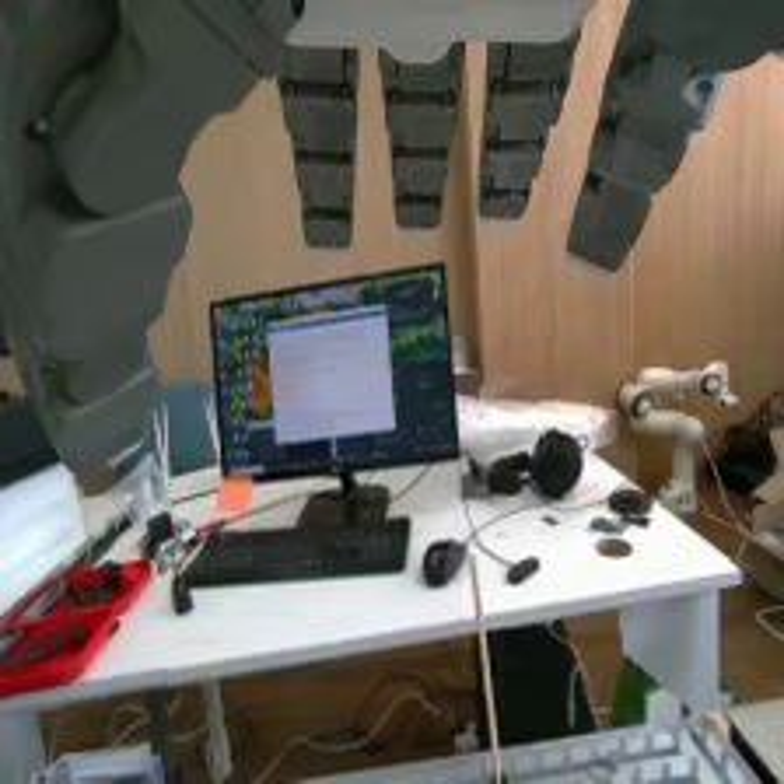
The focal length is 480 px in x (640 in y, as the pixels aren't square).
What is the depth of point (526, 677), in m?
0.98
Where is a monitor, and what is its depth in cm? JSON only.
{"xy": [334, 372], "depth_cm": 108.1}
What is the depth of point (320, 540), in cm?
97.8
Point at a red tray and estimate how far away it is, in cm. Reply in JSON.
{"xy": [61, 649], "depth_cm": 76.9}
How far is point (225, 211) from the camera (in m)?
2.68
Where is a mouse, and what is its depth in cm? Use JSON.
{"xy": [446, 561], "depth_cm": 81.9}
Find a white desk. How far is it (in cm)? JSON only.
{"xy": [376, 603], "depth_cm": 79.0}
